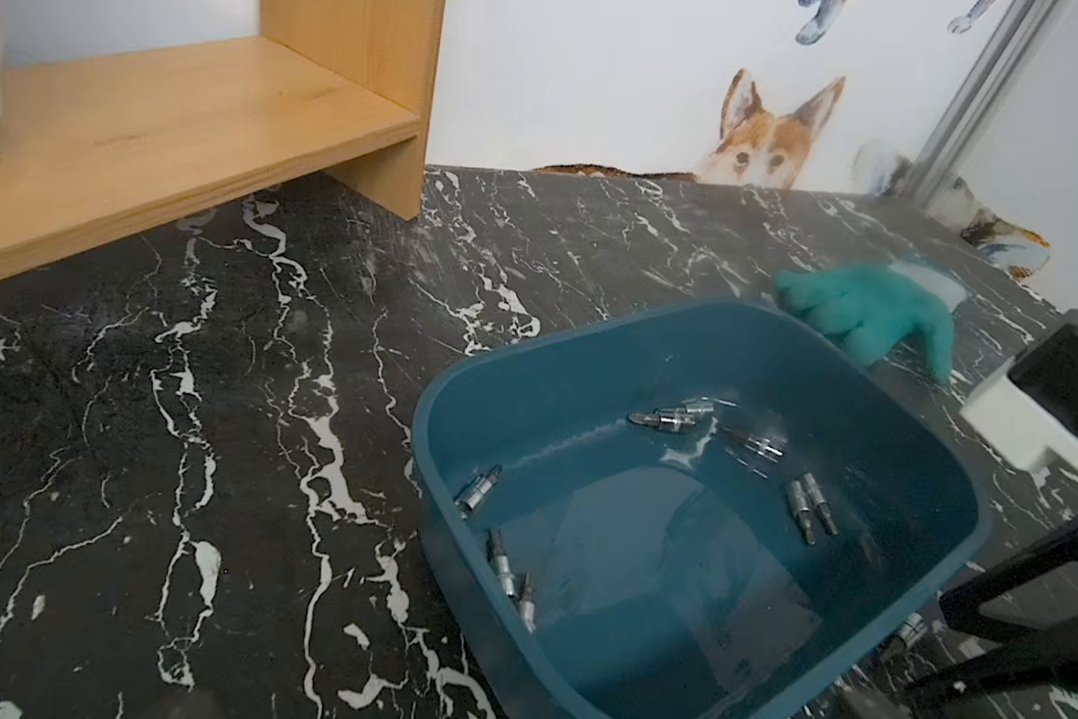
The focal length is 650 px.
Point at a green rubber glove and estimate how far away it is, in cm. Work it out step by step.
Pixel: (865, 305)
Edge pixels: (779, 298), (953, 333)
Span in pixels = √((953 - 779)² + (333 - 298)²) = 177 px
Actual span ≈ 13.6 cm
Depth = focal length · actual span / span in pixels = 650 · 13.6 / 177 = 49.9 cm
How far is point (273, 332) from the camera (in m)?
0.35
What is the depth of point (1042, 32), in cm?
69.4
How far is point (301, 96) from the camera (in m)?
0.42
